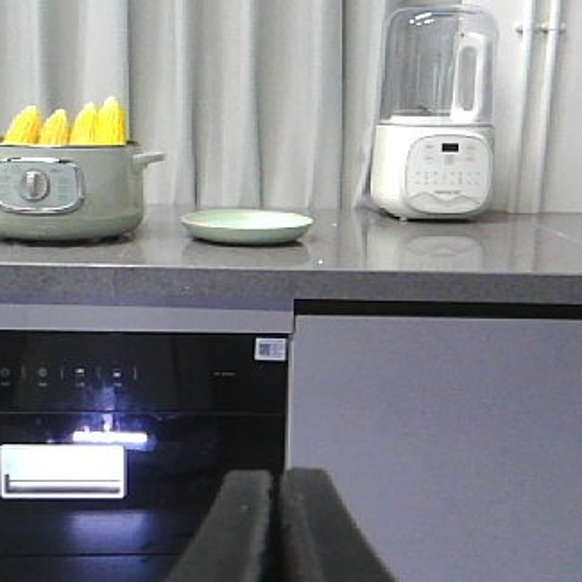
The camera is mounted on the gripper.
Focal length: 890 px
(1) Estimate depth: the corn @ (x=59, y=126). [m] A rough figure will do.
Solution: 1.36 m
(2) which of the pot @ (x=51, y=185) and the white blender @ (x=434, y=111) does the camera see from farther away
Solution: The white blender
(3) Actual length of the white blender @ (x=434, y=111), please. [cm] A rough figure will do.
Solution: 37 cm
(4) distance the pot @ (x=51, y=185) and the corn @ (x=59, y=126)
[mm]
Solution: 217 mm
